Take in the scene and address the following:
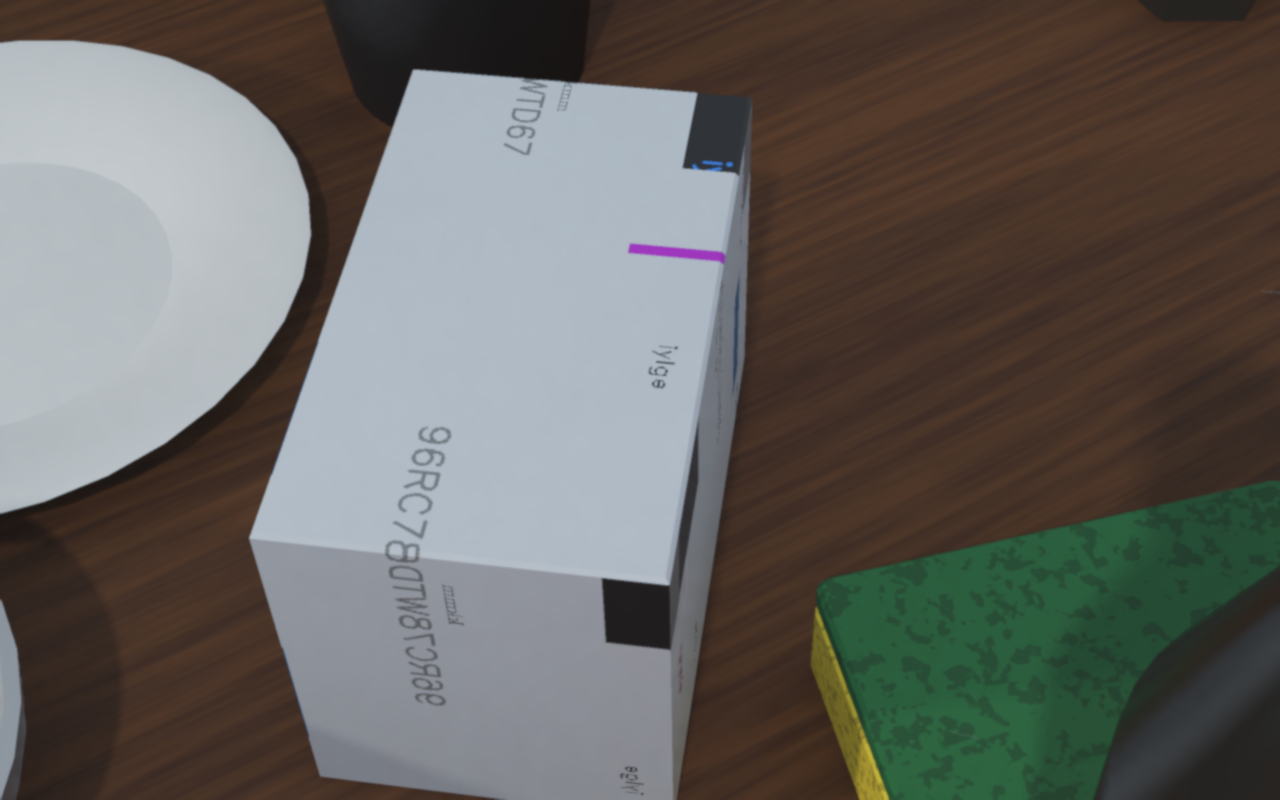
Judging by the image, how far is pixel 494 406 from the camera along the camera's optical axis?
329 millimetres

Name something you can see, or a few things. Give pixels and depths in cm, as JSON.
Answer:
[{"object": "box", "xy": [517, 443], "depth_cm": 32.3}]

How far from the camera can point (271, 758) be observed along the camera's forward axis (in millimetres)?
376

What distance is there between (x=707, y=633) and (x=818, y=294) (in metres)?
0.10

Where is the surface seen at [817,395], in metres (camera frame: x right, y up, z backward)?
(0.041, 0.001, -0.434)

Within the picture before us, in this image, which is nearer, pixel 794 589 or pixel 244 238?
pixel 794 589

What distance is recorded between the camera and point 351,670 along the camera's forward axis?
13.37 inches

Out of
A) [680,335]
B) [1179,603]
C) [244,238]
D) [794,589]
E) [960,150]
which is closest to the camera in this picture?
[680,335]

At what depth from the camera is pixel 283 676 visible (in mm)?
388

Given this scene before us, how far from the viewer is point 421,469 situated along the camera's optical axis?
12.60 inches

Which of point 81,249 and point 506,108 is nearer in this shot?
point 506,108

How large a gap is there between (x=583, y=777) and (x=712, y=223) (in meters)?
0.11

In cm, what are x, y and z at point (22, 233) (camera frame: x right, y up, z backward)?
(-15.2, 4.1, -46.8)

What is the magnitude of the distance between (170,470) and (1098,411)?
0.686 feet

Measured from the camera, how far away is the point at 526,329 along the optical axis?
1.117 feet

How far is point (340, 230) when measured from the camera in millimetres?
473

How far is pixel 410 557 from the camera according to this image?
0.31 meters

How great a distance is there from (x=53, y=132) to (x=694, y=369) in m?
0.23
